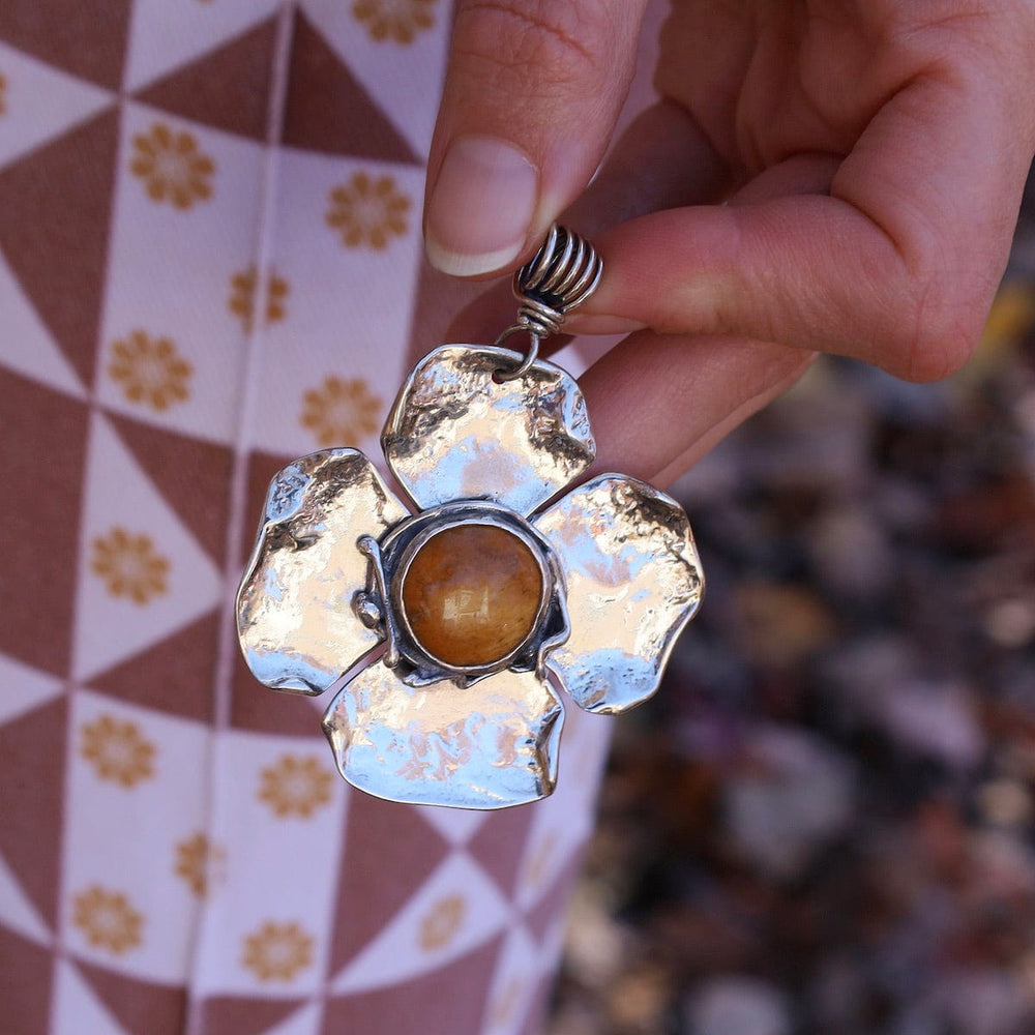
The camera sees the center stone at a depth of 17.9cm.
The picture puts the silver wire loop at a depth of 18.0cm.
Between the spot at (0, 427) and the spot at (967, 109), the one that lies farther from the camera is the spot at (0, 427).
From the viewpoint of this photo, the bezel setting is 18.4cm away.
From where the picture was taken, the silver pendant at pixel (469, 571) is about 17.9cm away.
